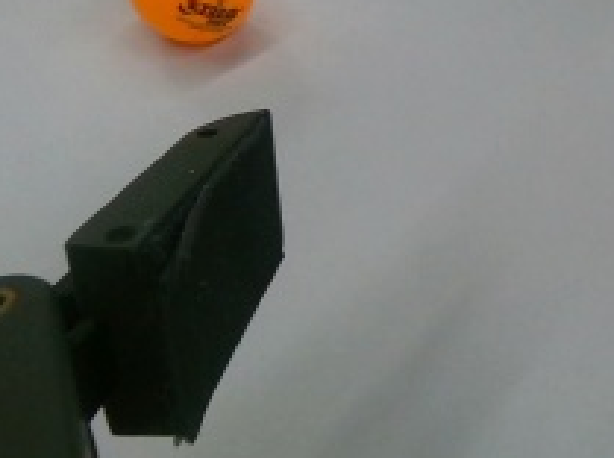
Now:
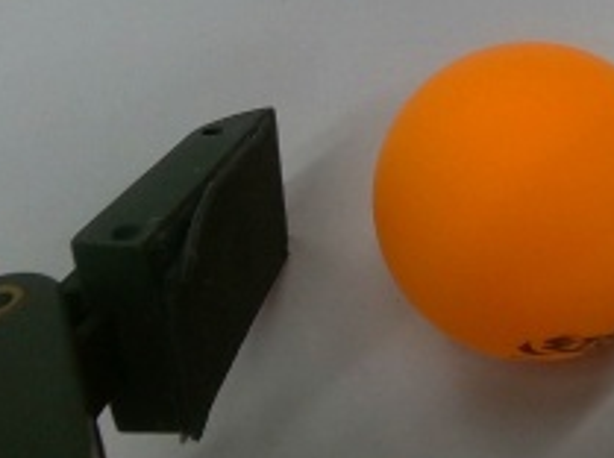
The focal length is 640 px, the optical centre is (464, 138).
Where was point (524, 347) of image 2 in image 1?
[182, 8]
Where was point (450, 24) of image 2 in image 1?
out of view
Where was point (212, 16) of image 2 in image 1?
out of view
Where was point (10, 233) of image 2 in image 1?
out of view
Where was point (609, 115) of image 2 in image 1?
out of view
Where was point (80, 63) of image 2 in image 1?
out of view
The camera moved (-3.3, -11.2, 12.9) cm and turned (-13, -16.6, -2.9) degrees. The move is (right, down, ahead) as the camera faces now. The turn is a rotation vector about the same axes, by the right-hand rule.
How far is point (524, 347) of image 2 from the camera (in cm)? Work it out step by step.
In image 1: (182, 8)
Lens distortion: small
With the camera's turn undone = (182, 8) rotated by (13, 16.6, 2.9) degrees = (382, -146)
Disparity in y = -146 - 347 = -493 px
Pixels from centre = -146 - 138 = -284 px
Depth = (focal length × move down - pixels from centre × move ahead) / disparity = (640 × (-11.2) - (-284) × 12.9) / (-493) = (-7168 - (-3663.6)) / (-493) = -3504.4 / (-493) = 7.1 cm
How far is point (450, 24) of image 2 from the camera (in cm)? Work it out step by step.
In image 1: out of view, so can't triangulate
Depth by eye ≈ 12.0 cm
